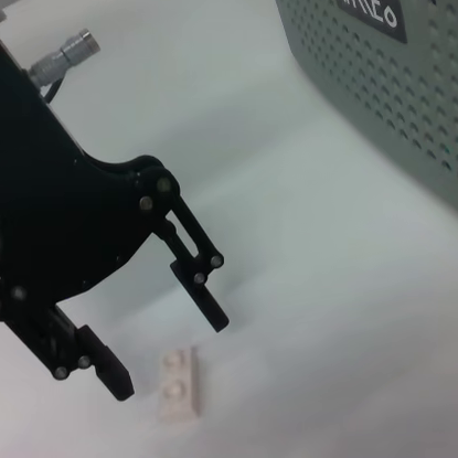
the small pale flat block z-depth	12 inches
